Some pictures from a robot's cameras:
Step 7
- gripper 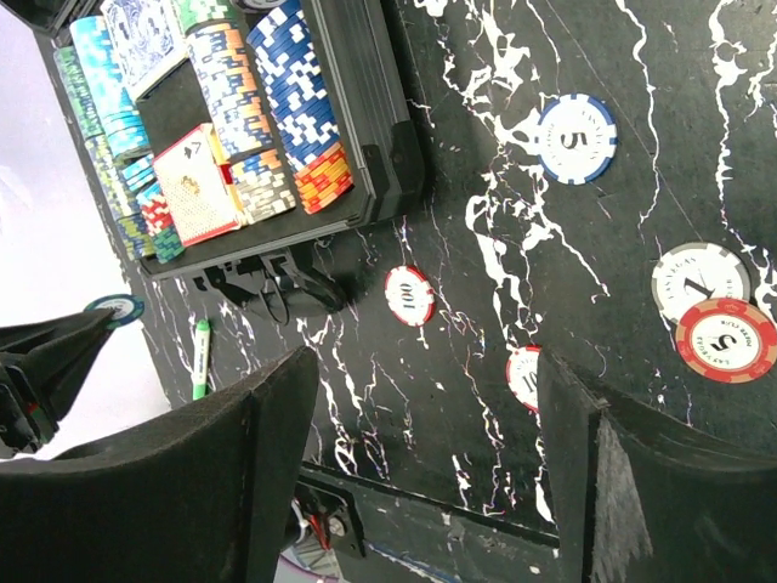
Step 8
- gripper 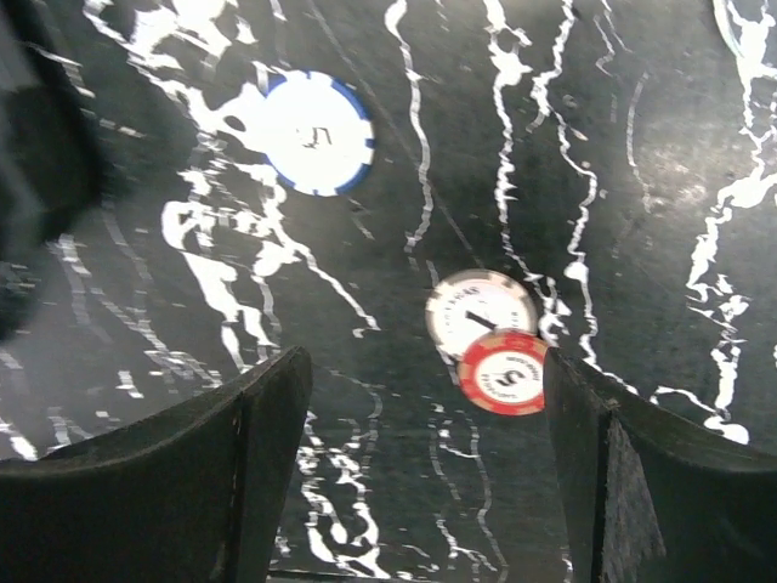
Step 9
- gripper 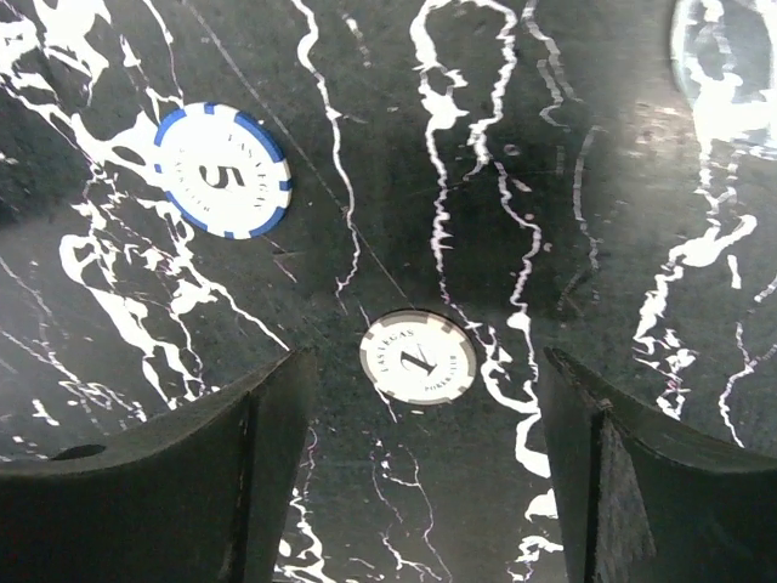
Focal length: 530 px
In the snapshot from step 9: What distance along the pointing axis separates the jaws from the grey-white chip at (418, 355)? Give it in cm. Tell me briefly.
1.7 cm forward.
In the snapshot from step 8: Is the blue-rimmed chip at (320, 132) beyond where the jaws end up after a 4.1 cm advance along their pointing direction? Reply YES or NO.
YES.
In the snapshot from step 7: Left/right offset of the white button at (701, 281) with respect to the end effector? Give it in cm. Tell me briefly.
Around 11.5 cm to the right.
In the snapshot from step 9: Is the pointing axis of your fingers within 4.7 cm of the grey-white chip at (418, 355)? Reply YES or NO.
YES.
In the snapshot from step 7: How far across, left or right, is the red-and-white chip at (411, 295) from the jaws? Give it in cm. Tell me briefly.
Close to 1.6 cm to the left.
